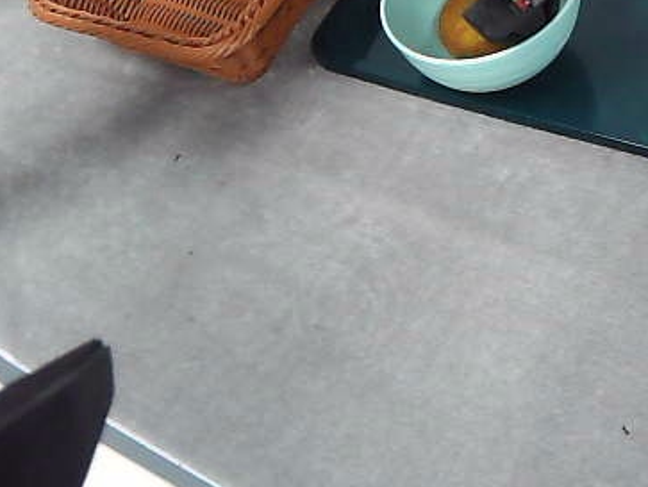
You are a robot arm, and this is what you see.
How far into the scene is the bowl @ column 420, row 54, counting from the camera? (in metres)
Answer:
roughly 0.467 metres
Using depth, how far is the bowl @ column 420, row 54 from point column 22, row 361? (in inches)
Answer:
roughly 11.4 inches
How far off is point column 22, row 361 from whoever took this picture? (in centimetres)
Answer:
roughly 48.9 centimetres
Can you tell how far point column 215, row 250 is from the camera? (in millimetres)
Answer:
roughly 486 millimetres
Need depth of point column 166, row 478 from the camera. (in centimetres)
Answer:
roughly 42.7 centimetres
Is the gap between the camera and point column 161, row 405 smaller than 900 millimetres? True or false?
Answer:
true
